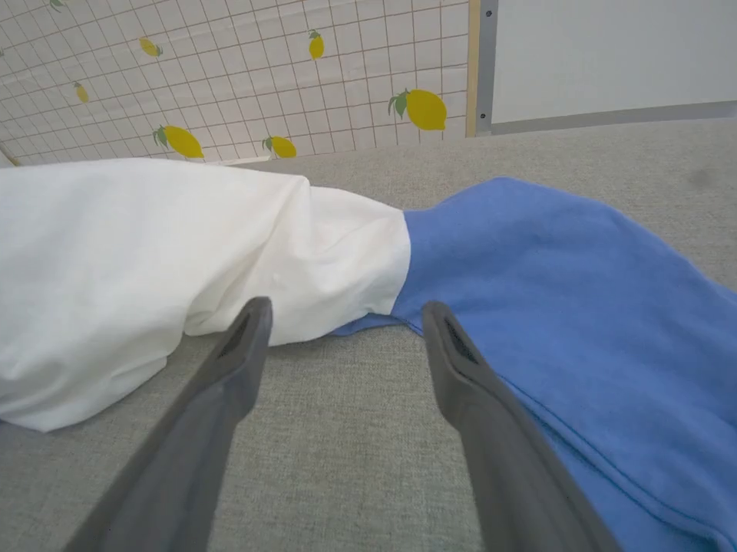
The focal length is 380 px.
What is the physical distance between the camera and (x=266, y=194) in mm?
192

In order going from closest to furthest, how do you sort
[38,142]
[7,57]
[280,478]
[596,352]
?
[280,478] < [596,352] < [7,57] < [38,142]

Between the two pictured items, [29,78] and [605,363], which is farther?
[29,78]

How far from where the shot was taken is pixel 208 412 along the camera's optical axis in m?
0.069

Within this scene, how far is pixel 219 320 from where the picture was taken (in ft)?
0.594

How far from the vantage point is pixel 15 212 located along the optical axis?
15.0 cm

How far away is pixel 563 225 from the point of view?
0.179 m

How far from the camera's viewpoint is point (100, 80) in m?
0.790

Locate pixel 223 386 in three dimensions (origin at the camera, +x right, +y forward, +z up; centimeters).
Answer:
(-3.0, 7.5, -2.3)

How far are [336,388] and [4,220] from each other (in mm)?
164

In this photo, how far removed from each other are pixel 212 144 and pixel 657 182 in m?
0.883

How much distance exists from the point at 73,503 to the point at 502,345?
0.189 metres

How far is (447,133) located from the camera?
2.632ft

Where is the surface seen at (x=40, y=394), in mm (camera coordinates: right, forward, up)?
(-150, 157, -55)

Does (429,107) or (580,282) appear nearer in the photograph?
(580,282)

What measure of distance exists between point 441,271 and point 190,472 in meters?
0.135

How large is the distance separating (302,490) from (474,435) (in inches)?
3.41

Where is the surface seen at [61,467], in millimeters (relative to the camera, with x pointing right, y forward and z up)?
(-135, 152, -85)

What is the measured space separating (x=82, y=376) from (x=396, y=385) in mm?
140

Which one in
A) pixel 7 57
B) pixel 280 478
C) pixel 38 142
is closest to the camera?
pixel 280 478

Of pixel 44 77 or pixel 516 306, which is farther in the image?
pixel 44 77

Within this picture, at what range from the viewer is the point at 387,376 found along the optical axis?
0.165 meters

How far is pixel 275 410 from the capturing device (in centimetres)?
16.0
